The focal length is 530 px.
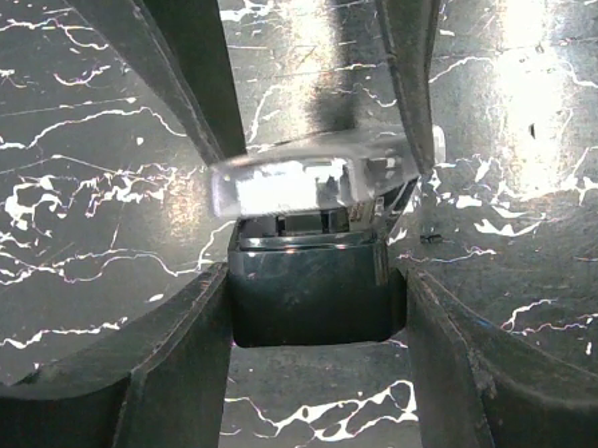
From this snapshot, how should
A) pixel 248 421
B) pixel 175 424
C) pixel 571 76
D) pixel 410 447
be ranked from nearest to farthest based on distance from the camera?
1. pixel 175 424
2. pixel 571 76
3. pixel 410 447
4. pixel 248 421

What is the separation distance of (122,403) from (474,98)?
0.274m

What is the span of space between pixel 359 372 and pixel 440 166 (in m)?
0.135

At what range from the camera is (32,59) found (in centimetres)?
35.6

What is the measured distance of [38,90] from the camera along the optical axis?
35.7 cm

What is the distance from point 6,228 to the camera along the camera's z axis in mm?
369

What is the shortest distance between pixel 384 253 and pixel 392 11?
0.057 meters

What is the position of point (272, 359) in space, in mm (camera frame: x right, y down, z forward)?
(-17, 86, 335)

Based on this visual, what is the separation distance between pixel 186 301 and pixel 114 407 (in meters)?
0.042

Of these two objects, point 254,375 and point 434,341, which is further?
point 254,375

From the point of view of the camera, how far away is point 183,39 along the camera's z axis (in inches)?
5.61

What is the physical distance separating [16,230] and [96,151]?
81mm

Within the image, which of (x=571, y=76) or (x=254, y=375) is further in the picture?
(x=254, y=375)

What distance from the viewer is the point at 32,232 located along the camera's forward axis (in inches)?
14.36

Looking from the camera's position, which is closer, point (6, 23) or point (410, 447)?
point (410, 447)

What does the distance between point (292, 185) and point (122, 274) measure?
26.6cm

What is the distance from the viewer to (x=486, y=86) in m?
0.297

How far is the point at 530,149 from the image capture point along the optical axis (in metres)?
0.295

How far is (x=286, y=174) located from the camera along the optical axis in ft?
0.384

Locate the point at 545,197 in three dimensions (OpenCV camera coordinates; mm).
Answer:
(142, -15, 295)

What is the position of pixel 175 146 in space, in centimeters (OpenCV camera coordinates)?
(-7.8, -5.0, 33.9)

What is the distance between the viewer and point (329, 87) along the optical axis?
12.45 inches

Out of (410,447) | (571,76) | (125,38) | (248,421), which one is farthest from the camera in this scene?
(248,421)
